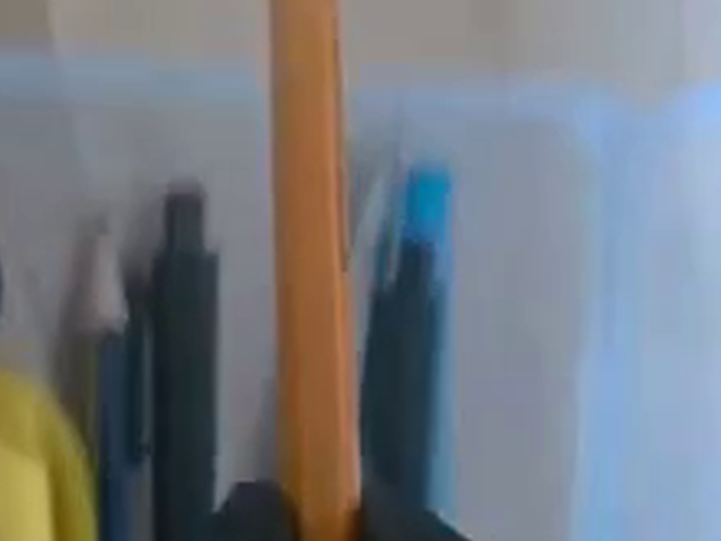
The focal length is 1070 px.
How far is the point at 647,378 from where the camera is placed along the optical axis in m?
0.236

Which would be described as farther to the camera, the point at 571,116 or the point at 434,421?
the point at 571,116

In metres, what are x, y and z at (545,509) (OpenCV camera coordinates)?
(0.036, 0.048, 0.217)

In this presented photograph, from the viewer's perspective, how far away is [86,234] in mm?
149

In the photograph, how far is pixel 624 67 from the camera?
0.224 m

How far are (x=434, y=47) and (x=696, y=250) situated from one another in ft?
0.285

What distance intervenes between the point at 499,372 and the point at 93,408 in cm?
8.6

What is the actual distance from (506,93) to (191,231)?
0.073m

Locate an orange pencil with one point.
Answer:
(306, 201)

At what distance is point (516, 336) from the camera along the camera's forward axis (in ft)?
0.684

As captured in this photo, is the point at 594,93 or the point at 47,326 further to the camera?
the point at 594,93

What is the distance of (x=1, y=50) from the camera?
0.140 m

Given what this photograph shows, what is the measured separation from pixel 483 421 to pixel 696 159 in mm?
80

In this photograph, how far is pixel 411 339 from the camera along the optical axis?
0.181m

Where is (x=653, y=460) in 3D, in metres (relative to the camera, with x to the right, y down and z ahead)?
(0.063, 0.042, 0.239)

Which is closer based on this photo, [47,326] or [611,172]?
[47,326]

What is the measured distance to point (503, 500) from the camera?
209 mm

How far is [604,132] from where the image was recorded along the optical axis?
0.222 meters
